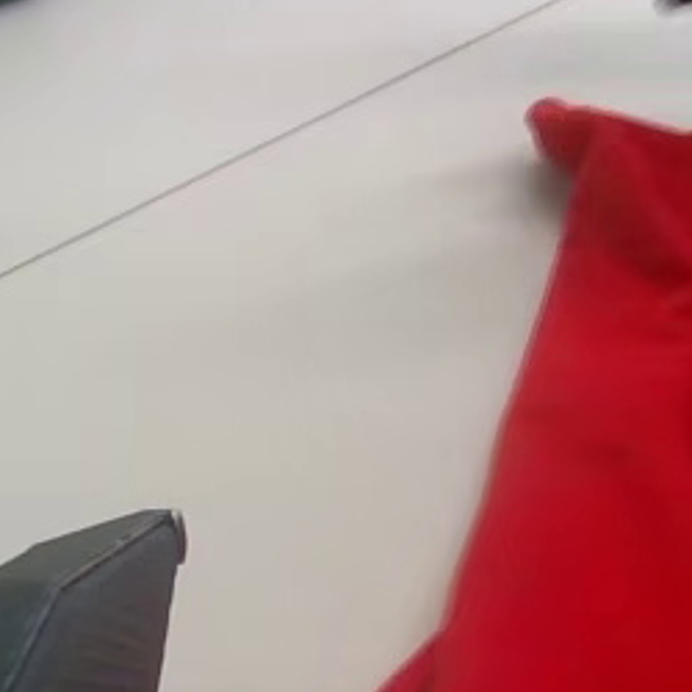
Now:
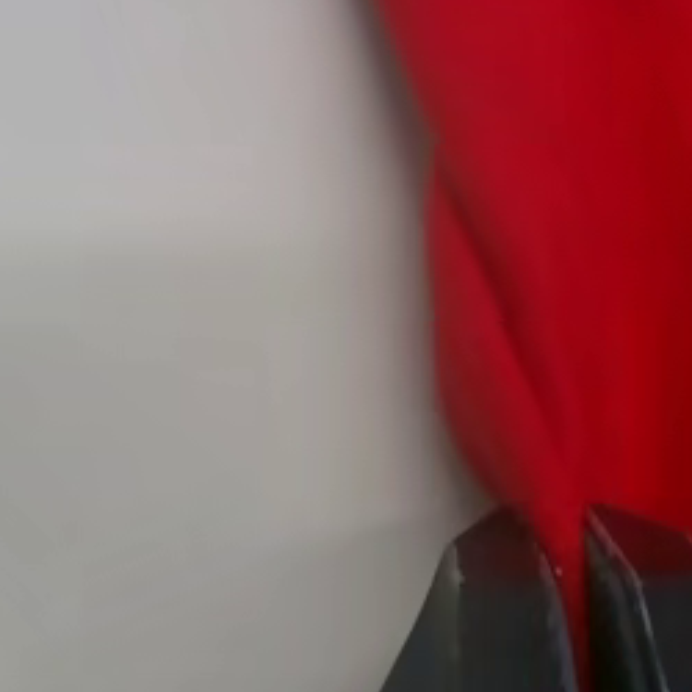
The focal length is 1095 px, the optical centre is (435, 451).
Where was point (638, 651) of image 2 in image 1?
on the gripper
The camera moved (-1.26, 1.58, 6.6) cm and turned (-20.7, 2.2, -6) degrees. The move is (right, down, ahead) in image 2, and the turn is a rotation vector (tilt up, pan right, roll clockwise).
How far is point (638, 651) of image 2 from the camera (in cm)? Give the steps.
Same point in image 1: it moves with the camera, so can't triangulate
Estimated depth ≈ 6.9 cm
